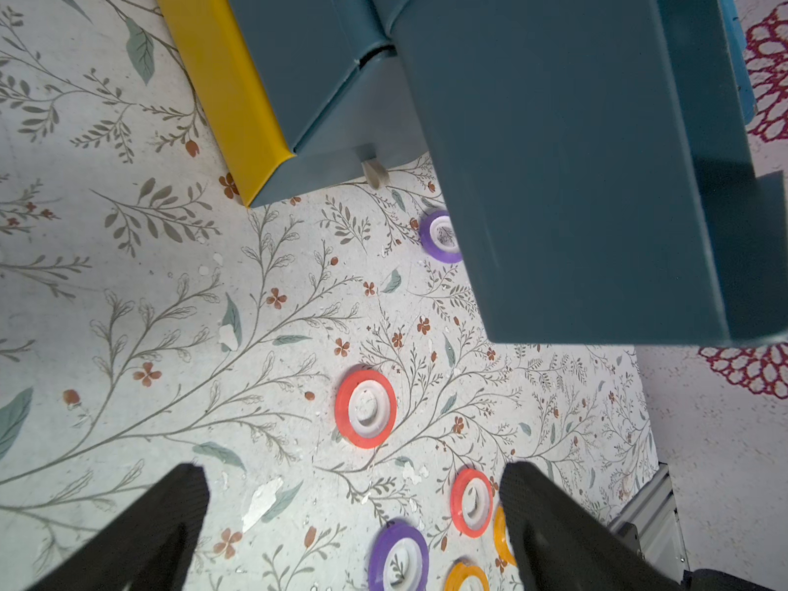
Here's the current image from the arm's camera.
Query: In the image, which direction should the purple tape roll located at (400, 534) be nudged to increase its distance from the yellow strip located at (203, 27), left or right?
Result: Right.
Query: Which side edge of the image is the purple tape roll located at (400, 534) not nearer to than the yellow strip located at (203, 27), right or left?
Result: Left.
